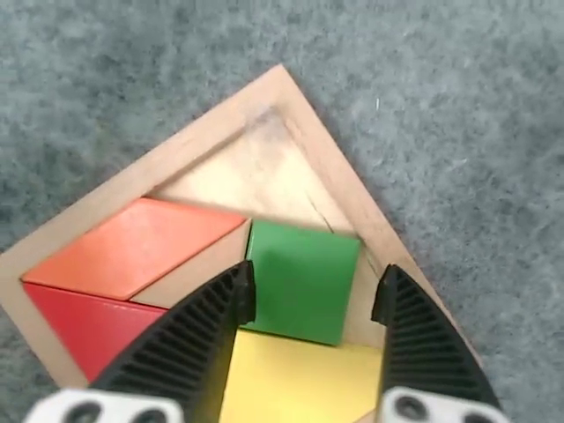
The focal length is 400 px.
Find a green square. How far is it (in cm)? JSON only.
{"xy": [301, 280], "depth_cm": 14.6}
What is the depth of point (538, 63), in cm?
15.4
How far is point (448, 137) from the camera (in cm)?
15.6
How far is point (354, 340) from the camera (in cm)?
15.6
